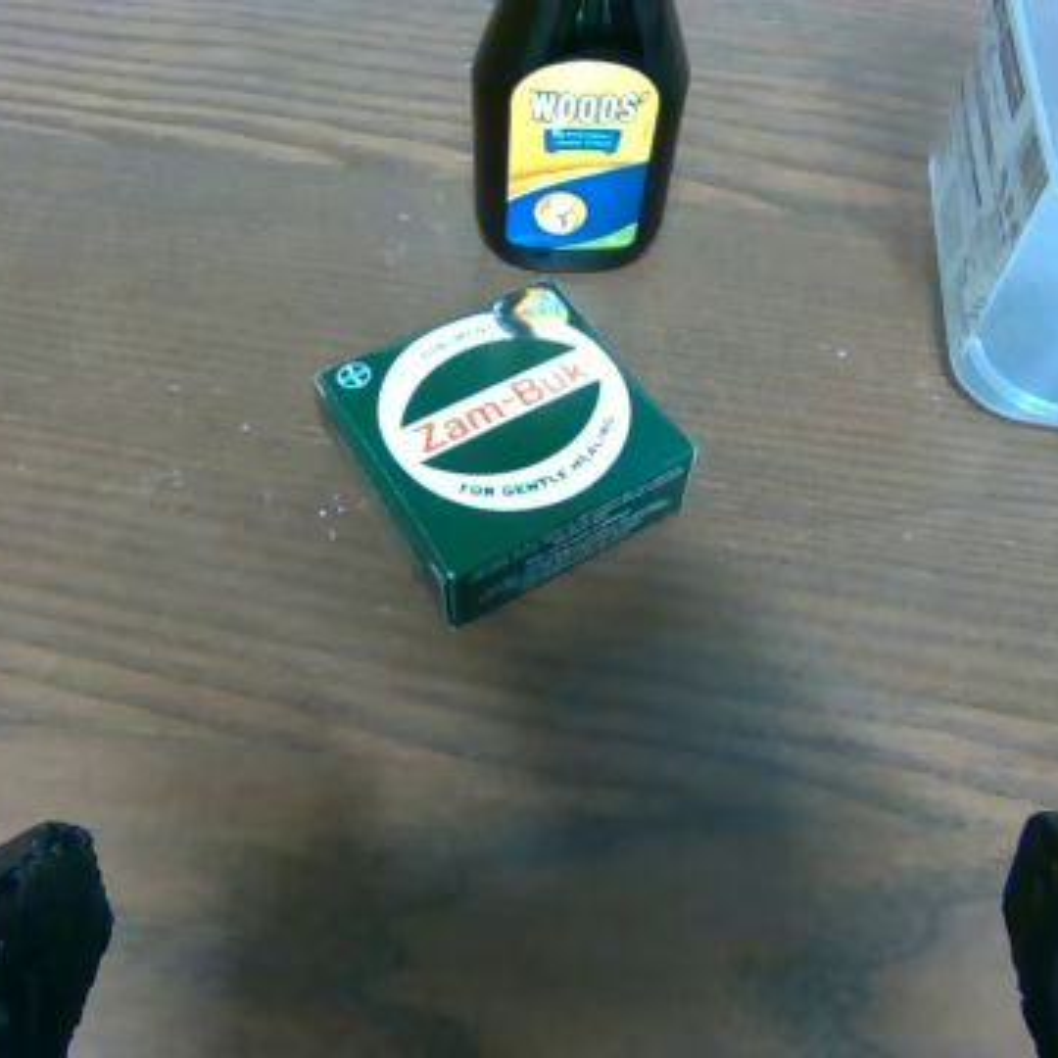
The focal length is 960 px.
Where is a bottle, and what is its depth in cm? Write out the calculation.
Position in the image: (580, 63)
Edges: (477, 136), (677, 136)
Apparent size = 677 − 477 = 200 px
Physical size ≈ 5.0 cm
Depth = focal length × physical size / apparent size = 960 × 5.0 / 200 = 24.0 cm
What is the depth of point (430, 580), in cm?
20.6
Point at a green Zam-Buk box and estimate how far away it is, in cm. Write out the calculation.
Position in the image: (521, 454)
Edges: (383, 504), (623, 374)
Apparent size = √((623 − 383)² + (504 − 374)²) = 273 px
Physical size ≈ 6.3 cm
Depth = focal length × physical size / apparent size = 960 × 6.3 / 273 = 22.2 cm
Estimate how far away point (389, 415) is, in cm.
21.3
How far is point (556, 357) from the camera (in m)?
0.222
